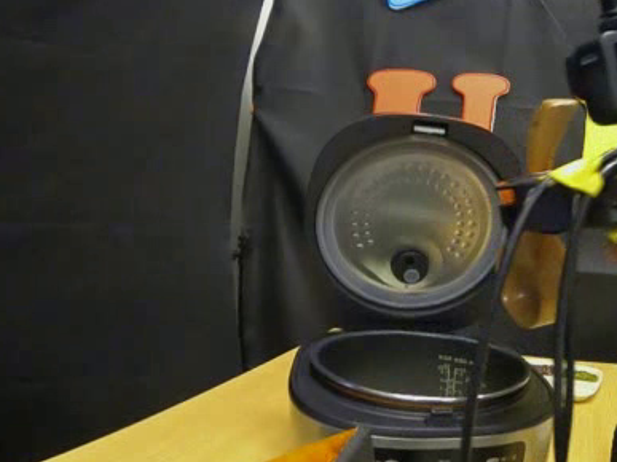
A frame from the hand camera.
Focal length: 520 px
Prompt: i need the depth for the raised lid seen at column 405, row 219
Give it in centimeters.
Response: 51.1 cm

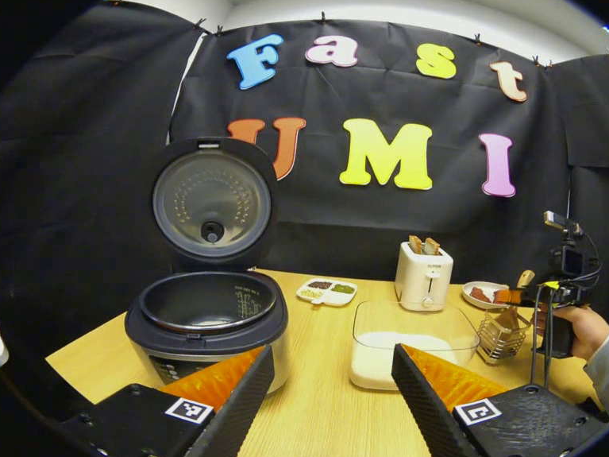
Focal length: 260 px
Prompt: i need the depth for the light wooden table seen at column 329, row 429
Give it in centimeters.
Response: 21.9 cm

